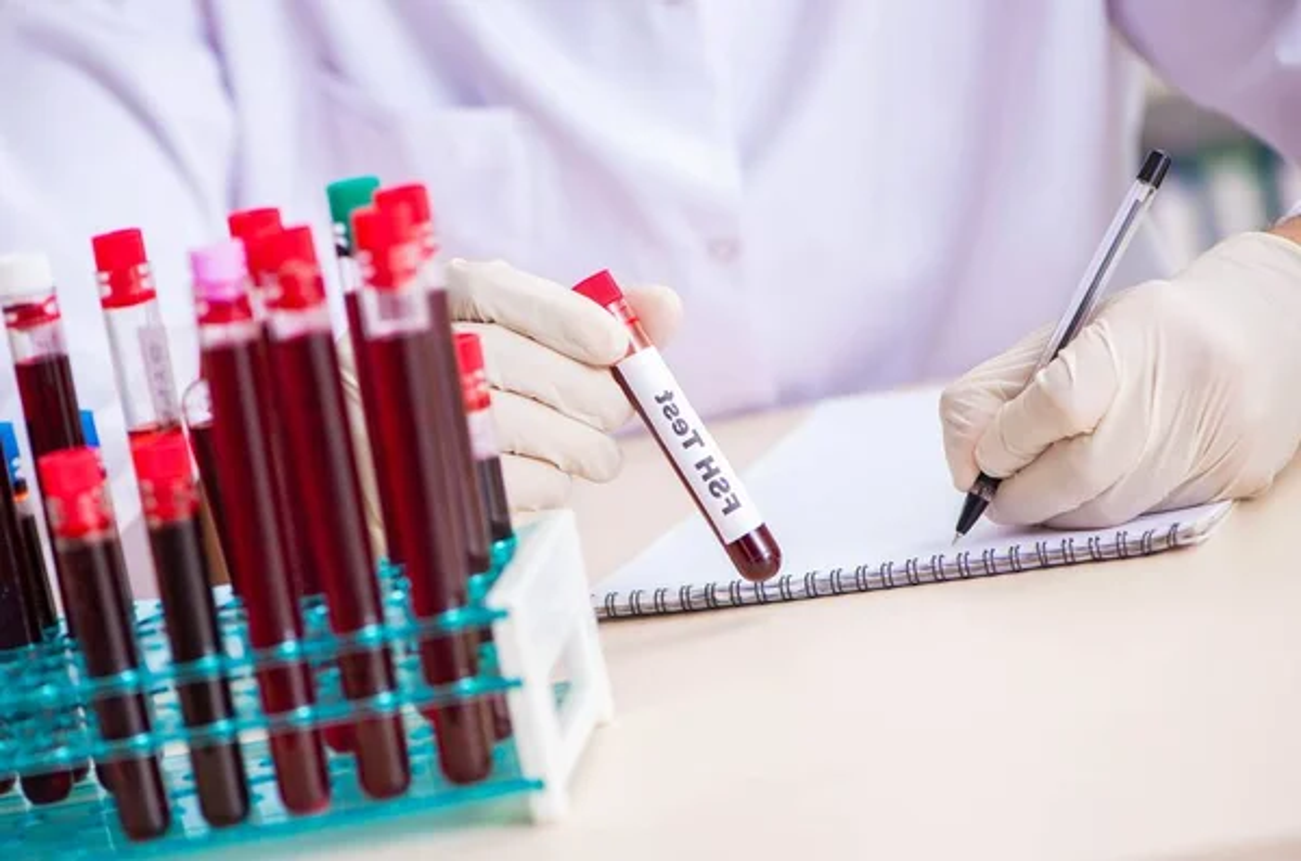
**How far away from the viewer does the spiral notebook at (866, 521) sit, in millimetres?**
757mm

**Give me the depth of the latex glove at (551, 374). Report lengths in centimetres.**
78.4cm

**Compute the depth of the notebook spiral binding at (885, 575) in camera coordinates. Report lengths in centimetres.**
70.4cm

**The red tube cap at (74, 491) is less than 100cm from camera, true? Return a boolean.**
True

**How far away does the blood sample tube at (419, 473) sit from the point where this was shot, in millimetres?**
585mm

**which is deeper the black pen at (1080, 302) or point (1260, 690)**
The black pen at (1080, 302)

